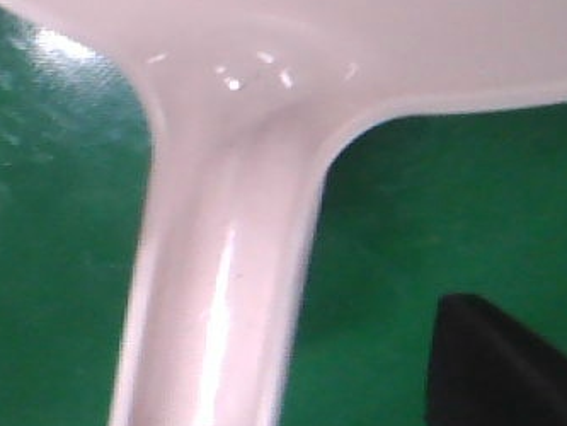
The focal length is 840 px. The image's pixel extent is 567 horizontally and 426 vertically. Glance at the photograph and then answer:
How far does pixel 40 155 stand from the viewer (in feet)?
0.74

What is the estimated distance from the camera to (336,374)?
0.25 meters

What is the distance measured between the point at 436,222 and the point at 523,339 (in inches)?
4.49

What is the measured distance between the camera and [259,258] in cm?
14.1

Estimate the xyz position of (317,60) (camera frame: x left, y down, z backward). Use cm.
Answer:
(-0.5, -2.5, -13.7)

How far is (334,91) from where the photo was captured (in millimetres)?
132

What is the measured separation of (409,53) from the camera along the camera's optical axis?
0.14m

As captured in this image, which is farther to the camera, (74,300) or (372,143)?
(74,300)

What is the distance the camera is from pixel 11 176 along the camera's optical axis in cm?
23.2

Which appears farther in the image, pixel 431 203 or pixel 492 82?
pixel 431 203

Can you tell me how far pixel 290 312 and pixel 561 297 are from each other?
0.11 m

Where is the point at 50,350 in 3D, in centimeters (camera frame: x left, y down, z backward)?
(7.3, 4.3, -26.0)

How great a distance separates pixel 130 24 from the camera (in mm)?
139

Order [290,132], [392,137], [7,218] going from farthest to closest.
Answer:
[7,218], [392,137], [290,132]

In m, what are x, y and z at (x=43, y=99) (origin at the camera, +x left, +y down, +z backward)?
(0.064, -0.030, -0.219)

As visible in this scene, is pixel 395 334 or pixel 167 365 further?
pixel 395 334

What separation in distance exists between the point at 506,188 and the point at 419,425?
7.8 cm

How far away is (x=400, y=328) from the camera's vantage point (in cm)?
23.9

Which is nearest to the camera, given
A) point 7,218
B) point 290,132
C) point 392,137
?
point 290,132

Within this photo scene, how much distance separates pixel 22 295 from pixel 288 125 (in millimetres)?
147

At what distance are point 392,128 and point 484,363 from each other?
10.8cm

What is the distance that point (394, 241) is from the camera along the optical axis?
227mm
